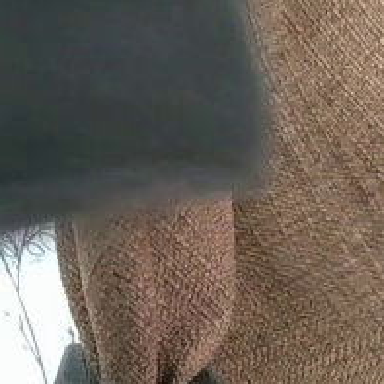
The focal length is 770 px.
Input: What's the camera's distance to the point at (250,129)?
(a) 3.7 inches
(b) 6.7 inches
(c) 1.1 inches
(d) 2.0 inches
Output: a
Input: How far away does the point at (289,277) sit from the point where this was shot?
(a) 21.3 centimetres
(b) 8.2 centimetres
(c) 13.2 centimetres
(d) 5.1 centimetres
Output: c
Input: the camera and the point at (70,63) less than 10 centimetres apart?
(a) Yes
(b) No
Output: a
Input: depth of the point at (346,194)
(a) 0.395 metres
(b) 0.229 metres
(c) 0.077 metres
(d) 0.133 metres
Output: d
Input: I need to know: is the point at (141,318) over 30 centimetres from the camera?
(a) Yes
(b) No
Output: b
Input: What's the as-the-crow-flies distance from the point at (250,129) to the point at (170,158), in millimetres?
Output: 16 millimetres
